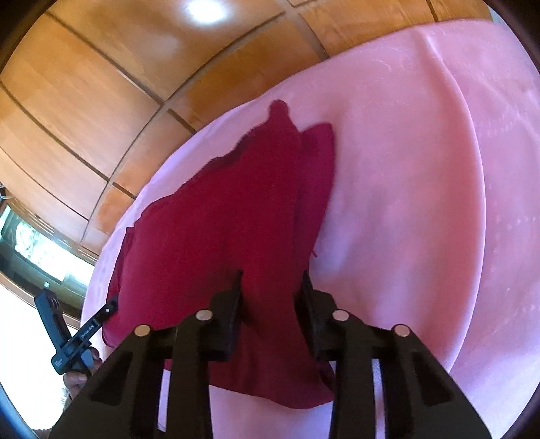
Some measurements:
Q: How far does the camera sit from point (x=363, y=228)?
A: Looks like 5.4 inches.
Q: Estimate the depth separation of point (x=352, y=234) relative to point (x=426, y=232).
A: Looks like 1.3 inches.
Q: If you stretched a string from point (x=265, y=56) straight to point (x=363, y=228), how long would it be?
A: They're about 17.2 inches apart.
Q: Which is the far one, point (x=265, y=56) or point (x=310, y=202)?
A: Farther: point (x=265, y=56)
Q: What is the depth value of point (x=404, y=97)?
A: It's 6.3 inches away.
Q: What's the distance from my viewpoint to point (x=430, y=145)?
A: Its depth is about 4.9 inches.
